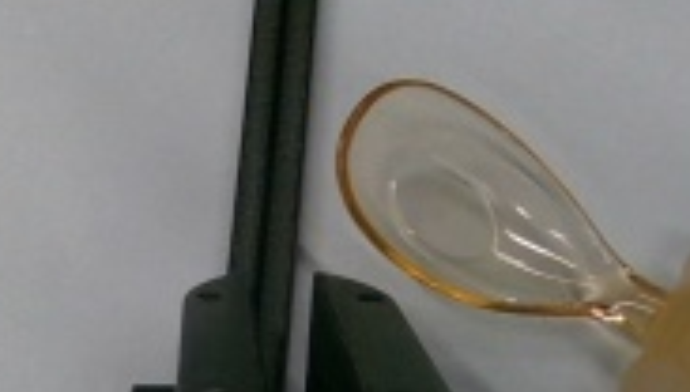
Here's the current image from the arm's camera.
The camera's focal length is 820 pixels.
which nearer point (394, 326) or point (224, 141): Point (394, 326)
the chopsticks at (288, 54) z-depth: 14.0 cm
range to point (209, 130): 13.4 cm
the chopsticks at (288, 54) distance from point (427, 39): 2.4 cm
